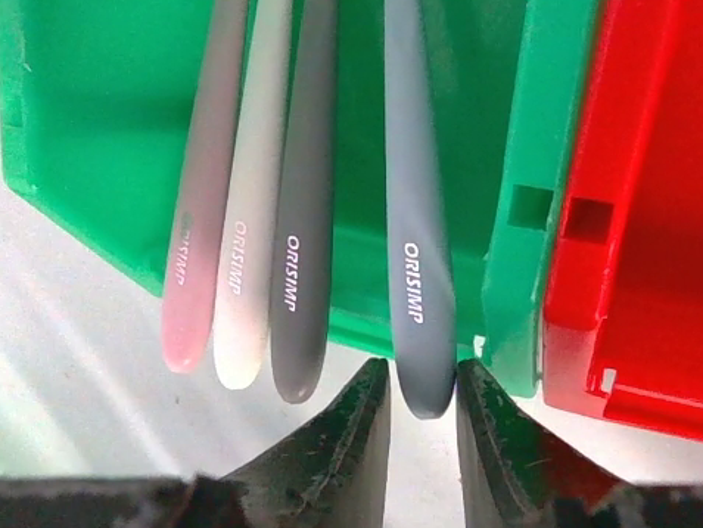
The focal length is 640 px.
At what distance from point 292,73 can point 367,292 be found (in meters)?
0.06

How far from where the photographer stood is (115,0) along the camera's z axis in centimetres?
16.0

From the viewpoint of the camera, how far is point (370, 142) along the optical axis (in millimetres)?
192

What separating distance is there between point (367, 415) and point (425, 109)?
6.9 centimetres

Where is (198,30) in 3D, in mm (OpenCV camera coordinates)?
(-41, -63, 180)

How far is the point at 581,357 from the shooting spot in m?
0.11

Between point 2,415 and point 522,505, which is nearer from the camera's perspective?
point 522,505

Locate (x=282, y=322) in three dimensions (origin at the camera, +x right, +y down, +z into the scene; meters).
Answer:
(-0.016, 0.014, 0.156)

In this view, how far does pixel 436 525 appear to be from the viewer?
0.21 metres

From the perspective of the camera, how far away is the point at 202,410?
24.7cm

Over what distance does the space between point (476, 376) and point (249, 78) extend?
0.09 m

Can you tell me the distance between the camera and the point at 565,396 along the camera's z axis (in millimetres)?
133

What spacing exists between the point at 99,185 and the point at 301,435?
9.8cm

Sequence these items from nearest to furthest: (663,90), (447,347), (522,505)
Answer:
(522,505), (447,347), (663,90)

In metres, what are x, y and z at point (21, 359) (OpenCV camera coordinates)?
(-0.140, 0.041, 0.284)

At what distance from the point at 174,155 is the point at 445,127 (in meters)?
0.07

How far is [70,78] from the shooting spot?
0.15 meters

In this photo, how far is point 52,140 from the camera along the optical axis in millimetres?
153

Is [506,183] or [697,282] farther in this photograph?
[697,282]

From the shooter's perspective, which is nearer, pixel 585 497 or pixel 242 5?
pixel 585 497

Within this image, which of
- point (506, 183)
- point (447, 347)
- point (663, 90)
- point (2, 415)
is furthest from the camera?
point (2, 415)

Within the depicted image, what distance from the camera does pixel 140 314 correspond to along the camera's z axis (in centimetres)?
25.0

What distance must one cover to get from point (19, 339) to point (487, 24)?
9.05 inches
